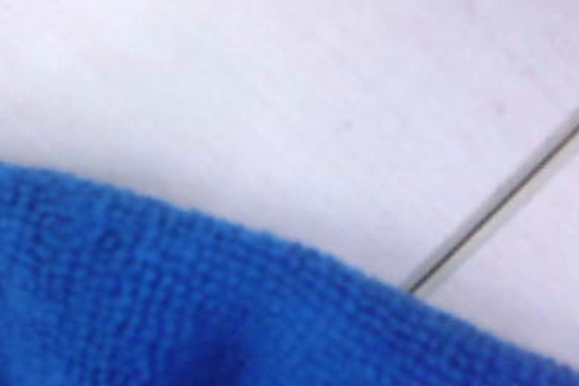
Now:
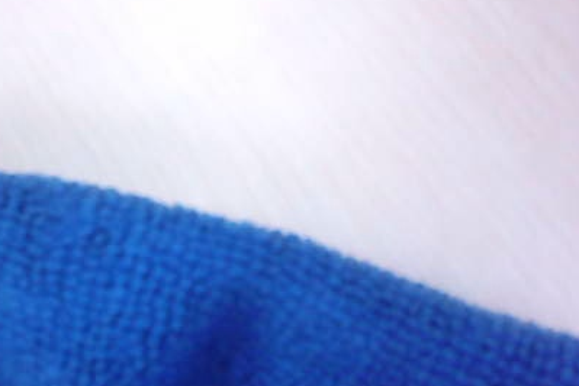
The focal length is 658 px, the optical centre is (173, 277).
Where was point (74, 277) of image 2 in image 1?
moved
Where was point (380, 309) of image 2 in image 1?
moved
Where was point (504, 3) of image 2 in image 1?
out of view
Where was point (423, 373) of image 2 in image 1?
moved
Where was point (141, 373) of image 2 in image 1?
moved
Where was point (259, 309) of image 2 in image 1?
moved
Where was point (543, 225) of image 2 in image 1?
out of view
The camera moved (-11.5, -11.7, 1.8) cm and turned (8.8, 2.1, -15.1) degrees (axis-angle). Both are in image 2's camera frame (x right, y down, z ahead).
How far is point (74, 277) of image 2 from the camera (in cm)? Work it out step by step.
In image 1: it moved, so can't triangulate
Depth by eye ≈ 8.4 cm
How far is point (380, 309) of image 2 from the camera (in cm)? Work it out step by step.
In image 1: it moved, so can't triangulate
Depth by eye ≈ 9.0 cm
